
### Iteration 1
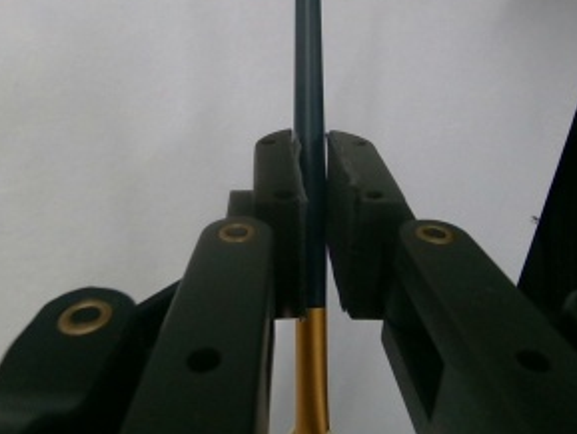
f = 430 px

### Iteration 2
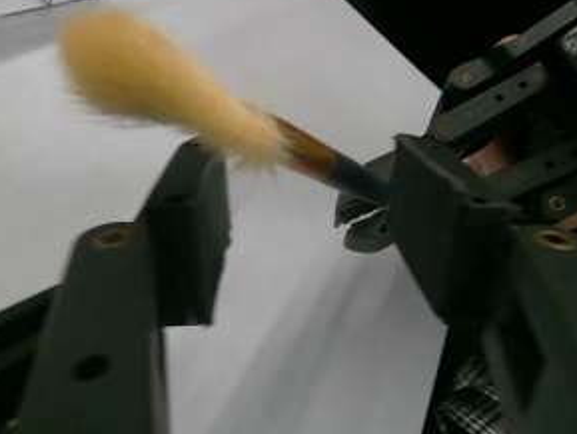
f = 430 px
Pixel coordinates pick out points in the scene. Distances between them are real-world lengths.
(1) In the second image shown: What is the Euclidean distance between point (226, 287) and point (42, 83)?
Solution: approximately 139 mm
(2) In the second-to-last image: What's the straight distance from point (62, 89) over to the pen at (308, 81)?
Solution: approximately 118 mm
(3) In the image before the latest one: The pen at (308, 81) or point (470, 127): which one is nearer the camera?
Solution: the pen at (308, 81)
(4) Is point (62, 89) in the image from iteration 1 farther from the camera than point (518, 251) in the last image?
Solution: yep
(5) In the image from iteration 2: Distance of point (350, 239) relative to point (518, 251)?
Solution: approximately 80 mm
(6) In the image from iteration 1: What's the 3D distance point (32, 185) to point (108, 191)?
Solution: approximately 29 mm
